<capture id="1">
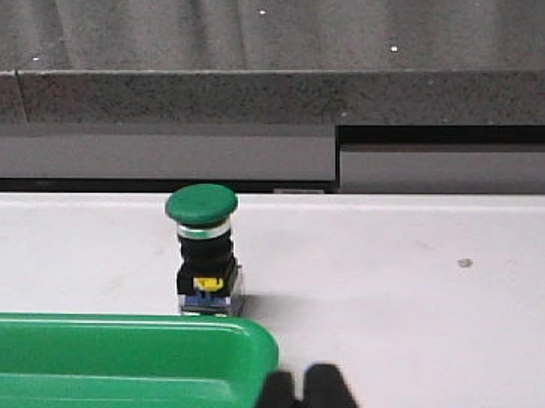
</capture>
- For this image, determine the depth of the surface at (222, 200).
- 15.3 inches
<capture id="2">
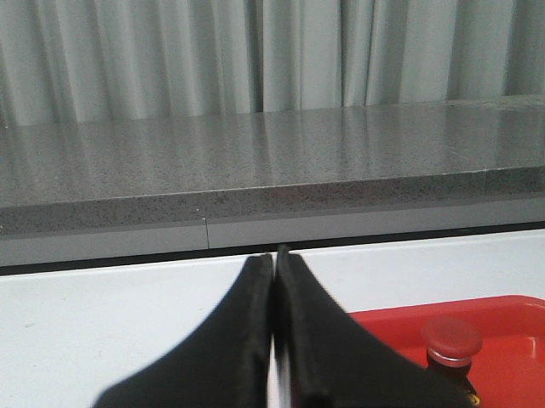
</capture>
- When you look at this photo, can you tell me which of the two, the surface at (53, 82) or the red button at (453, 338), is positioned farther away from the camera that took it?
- The surface at (53, 82)
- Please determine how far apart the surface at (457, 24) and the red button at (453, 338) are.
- 37.7 inches
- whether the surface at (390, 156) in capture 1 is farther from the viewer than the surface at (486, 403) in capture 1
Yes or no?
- Yes
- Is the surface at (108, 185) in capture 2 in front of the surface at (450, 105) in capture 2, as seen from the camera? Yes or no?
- Yes
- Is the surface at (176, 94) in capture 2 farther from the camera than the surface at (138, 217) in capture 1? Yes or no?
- Yes
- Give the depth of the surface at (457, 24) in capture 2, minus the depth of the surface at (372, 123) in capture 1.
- 20.4 inches
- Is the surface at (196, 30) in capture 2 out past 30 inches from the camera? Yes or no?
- Yes
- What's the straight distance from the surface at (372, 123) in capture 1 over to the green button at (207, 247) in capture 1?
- 7.1 inches
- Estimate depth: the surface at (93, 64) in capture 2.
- 40.6 inches
